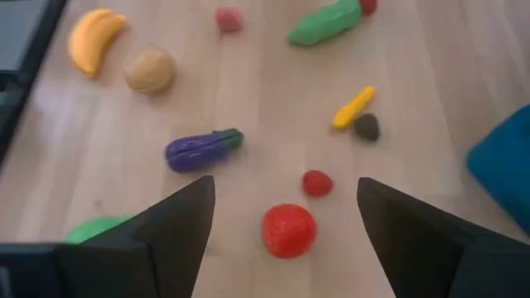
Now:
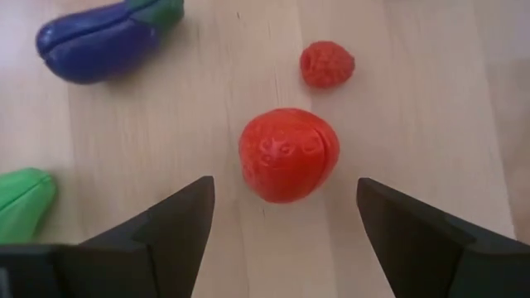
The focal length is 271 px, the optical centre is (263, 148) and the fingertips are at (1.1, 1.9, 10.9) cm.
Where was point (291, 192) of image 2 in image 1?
[288, 250]
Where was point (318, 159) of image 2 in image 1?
[305, 233]
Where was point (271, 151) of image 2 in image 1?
[280, 226]
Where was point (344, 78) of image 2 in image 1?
[326, 192]
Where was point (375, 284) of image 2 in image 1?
out of view
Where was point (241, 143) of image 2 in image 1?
[264, 220]
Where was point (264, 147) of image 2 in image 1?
[277, 223]
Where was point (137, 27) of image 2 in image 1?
[217, 148]
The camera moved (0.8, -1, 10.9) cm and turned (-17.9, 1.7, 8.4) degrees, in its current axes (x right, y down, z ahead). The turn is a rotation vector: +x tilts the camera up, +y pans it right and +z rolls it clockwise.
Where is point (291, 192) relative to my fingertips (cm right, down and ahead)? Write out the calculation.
Match in image 1: (288, 250)
Lens distortion: small, but the shift is too small to rely on once the turn is undone
Depth by eye ≈ 11.4 cm
Right of the camera = (x - centre x) × depth / focal length = (291 - 263) × 11.4 / 271 = 1.2 cm
Down from the camera = (y - centre y) × depth / focal length = (192 - 148) × 11.4 / 271 = 1.9 cm
From the fingertips = (right, down, depth) - fingertips = (1.2, 1.9, 11.4) - (1.1, 1.9, 10.9) = (0.1, 0.0, 0.5) cm
Between the fingers? yes
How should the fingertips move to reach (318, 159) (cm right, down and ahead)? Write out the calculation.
Match in image 1: (305, 233)
Lens distortion: small, but the shift is too small to rely on once the turn is undone
Depth by eye ≈ 10.8 cm
Right of the camera = (x - centre x) × depth / focal length = (318 - 263) × 10.8 / 271 = 2.2 cm
Down from the camera = (y - centre y) × depth / focal length = (159 - 148) × 10.8 / 271 = 0.4 cm
From the fingertips = (right, down, depth) - fingertips = (2.2, 0.4, 10.8) - (1.1, 1.9, 10.9) = (1.1, -1.5, -0.1) cm
Between the fingers? maybe
